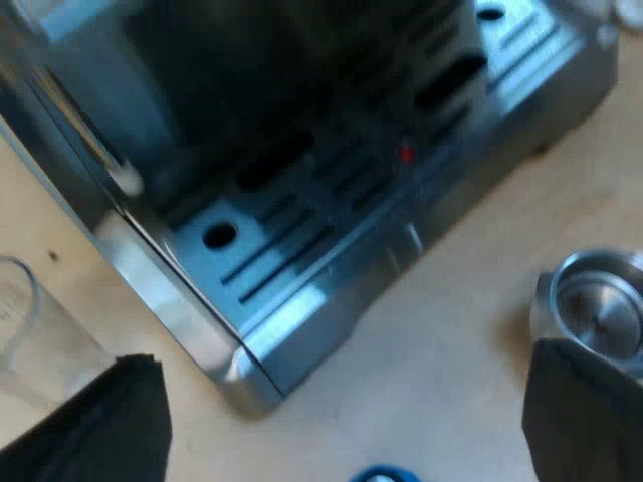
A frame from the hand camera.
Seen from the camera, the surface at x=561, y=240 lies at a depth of 0.373 m.
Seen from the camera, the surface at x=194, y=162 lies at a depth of 0.361 m.
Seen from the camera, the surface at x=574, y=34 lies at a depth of 0.373 m.
